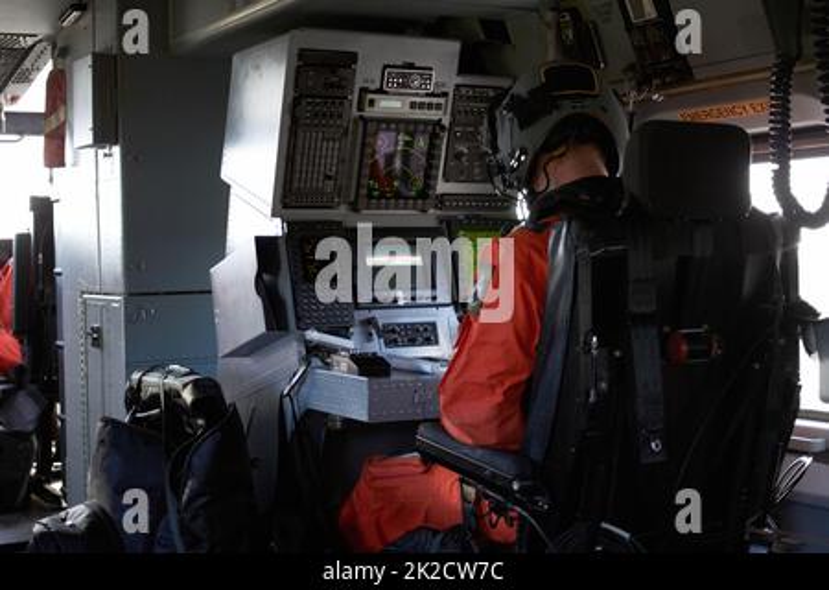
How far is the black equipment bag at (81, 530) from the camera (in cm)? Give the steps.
Opposite edges: (28, 542), (122, 542)
True size ≈ 34.3 cm
Apparent size = 122 - 28 = 94 px
Focal length ≈ 1070 px
Depth = focal length · true size / apparent size = 1070 · 34.3 / 94 = 390.4 cm
